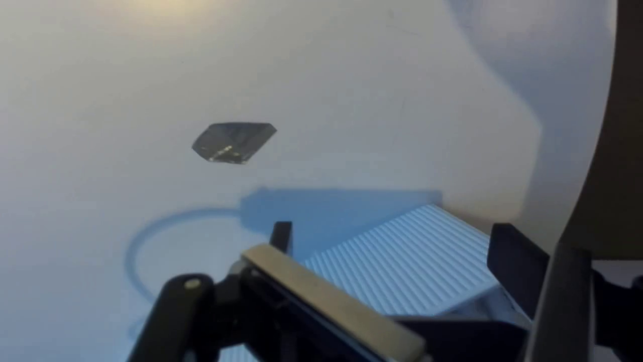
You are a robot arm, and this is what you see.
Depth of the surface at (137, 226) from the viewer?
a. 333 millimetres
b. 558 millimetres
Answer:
a
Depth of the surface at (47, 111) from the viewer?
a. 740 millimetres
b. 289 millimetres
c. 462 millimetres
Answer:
b
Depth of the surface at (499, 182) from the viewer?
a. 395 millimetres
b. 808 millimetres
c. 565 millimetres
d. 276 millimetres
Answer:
a
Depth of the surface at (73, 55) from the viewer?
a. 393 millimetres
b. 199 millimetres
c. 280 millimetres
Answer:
c
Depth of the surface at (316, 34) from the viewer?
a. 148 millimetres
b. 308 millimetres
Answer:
b
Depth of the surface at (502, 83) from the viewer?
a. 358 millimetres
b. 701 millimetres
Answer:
a
